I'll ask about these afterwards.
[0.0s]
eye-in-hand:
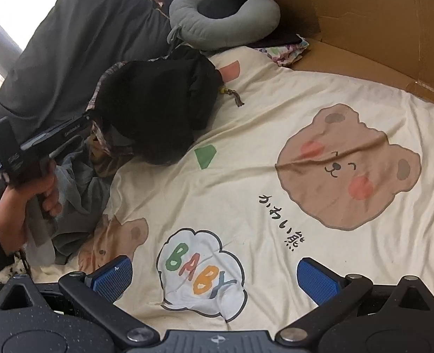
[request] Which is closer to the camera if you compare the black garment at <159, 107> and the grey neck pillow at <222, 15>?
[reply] The black garment
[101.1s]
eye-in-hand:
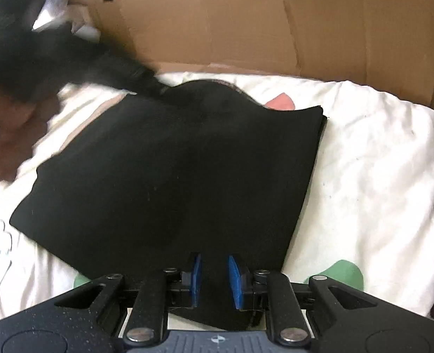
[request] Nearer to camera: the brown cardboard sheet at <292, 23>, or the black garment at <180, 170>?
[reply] The black garment
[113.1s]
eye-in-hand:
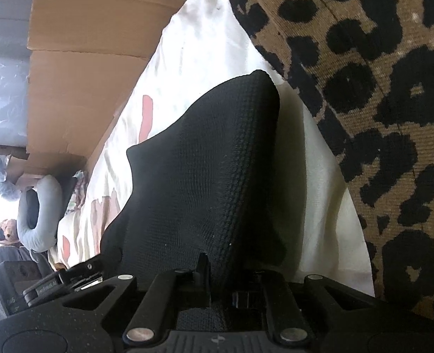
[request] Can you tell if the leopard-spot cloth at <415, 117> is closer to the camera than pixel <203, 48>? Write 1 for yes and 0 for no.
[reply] 1
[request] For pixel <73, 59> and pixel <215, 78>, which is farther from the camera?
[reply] Pixel <73, 59>
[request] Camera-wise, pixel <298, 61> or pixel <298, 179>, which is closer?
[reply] Pixel <298, 61>
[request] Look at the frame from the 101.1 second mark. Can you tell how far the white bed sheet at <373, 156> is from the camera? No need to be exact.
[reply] Roughly 9 in
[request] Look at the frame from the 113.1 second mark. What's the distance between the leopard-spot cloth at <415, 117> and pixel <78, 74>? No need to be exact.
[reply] Roughly 20 in
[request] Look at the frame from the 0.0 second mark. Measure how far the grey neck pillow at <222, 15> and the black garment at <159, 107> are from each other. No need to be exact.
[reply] Roughly 13 in
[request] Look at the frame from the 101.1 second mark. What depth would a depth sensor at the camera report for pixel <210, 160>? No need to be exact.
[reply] Roughly 10 in
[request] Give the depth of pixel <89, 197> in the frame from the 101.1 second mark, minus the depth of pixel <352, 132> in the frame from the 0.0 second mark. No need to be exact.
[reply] -4 in
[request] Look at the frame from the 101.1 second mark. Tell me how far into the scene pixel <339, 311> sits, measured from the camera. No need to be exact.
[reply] Roughly 2 in
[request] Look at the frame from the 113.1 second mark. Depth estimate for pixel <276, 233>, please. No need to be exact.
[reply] Roughly 6 in
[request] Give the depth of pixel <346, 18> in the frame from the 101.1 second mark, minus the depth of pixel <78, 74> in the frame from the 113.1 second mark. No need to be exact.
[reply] -5 in
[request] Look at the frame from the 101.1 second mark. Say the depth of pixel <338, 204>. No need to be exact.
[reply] Roughly 8 in
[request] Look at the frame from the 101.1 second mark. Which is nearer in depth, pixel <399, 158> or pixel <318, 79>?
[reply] Pixel <399, 158>
